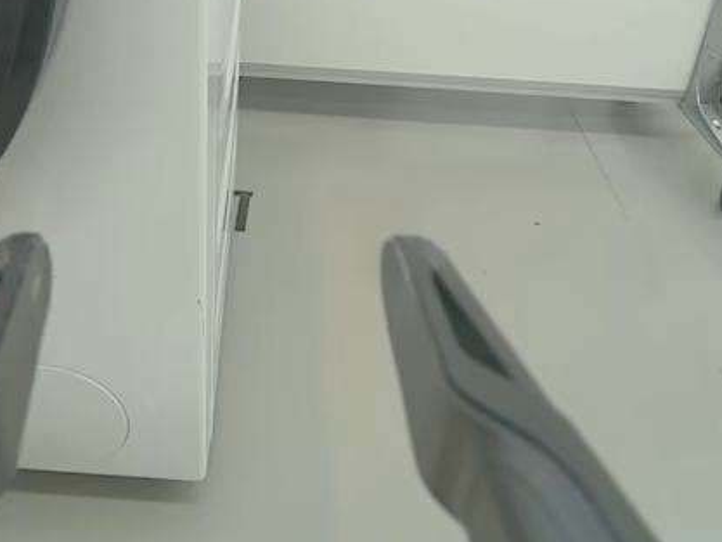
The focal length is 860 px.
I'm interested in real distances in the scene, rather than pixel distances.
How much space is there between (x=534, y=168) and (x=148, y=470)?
2.126 ft

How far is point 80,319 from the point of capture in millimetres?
496

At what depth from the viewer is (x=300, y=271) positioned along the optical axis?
853 mm

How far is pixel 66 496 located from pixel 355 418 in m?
0.236

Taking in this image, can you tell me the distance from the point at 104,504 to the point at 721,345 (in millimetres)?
573

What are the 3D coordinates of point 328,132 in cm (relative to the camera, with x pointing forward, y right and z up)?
(107.4, -4.1, 17.3)

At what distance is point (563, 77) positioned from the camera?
1.089 m

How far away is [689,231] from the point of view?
100.5cm

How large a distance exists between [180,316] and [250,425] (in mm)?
210

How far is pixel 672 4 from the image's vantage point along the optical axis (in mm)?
1030

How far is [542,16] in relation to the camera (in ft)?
3.381

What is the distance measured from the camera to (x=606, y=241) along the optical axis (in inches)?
38.26

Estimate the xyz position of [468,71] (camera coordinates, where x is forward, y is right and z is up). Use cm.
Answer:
(107.4, 12.9, 24.5)

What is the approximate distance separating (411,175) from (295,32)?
0.732ft

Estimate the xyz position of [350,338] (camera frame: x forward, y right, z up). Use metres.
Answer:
(0.788, -0.012, -0.059)

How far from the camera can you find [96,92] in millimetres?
403

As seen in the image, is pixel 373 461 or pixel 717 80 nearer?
pixel 373 461

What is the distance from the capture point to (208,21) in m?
0.392

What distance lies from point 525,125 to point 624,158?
12.3cm
